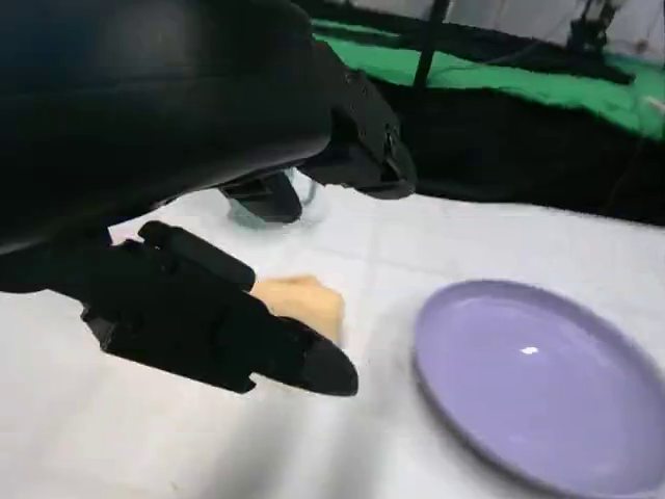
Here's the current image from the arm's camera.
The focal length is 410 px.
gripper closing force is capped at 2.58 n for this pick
1. Now find how far the spot located at x=302, y=301 is from the plate located at x=540, y=395. (Unit: cm)
Estimated: 20.2 cm.
2. Which one is closer to the lens, point x=352, y=258 or the spot located at x=302, y=301, in this image?
The spot located at x=302, y=301 is closer.
3. Camera-to-plate located at x=540, y=395 range? (Unit: cm)
About 32.0 cm.
4. What is the range offset of point x=56, y=374 behind point x=28, y=467? (Unit: cm)
Around 5.1 cm, I think.
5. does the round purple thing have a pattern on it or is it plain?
plain, no pattern
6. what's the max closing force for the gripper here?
2.58 n
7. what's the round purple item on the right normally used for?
serving food
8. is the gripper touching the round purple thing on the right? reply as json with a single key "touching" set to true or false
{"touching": false}
